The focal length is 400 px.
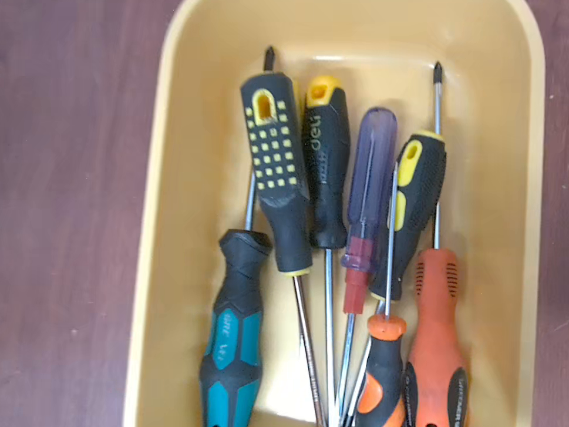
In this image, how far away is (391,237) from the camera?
19.3 centimetres

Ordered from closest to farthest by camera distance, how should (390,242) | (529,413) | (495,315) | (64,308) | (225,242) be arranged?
(529,413)
(495,315)
(390,242)
(225,242)
(64,308)

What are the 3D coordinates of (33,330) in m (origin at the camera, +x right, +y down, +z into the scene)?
(-0.152, 0.068, 0.261)

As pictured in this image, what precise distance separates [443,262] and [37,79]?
273 mm

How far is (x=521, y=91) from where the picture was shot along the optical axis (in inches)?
6.35

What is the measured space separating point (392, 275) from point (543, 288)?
3.51 inches

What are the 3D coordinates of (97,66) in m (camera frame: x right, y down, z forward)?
(-0.116, -0.086, 0.274)

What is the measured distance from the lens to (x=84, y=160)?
0.879 ft

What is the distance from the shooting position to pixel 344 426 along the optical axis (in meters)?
0.206

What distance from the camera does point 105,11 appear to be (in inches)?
10.95

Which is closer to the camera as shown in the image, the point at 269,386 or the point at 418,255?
the point at 418,255

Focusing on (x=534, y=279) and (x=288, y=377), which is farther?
(x=288, y=377)

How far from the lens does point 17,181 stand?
27.6cm

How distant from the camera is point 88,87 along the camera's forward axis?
274 mm

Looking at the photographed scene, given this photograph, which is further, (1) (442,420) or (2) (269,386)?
(2) (269,386)

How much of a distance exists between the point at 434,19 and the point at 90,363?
0.266 metres

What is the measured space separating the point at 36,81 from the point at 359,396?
271 mm

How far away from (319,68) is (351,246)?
4.03 inches

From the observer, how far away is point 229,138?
0.239m

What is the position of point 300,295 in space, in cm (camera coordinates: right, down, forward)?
(1.0, 4.2, 21.4)

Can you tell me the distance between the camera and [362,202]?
206 millimetres

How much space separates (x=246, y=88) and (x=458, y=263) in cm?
13.9

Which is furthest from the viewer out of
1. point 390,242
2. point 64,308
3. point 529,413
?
point 64,308
